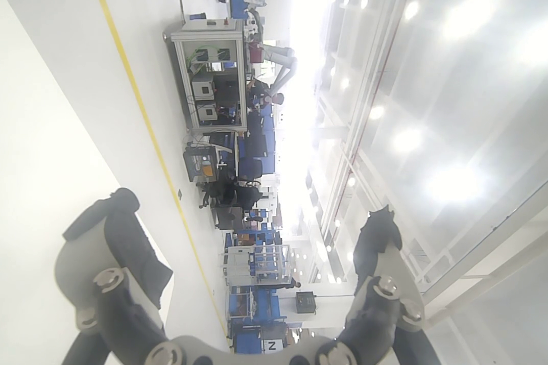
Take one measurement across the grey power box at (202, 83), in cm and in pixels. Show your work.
Real span: about 33.3 cm
Opposite edges: (202, 73), (203, 99)
Span in pixels = sqrt((203 - 202)^2 + (99 - 73)^2) = 26 px
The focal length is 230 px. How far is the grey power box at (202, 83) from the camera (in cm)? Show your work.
Depth = focal length * real span / span in pixels = 230 * 33.3 / 26 = 294.6 cm
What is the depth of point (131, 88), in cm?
193.8
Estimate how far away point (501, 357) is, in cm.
383.9
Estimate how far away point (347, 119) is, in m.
6.412
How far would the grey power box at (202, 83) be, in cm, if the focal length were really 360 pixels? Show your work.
Depth = focal length * real span / span in pixels = 360 * 33.3 / 26 = 461.1 cm
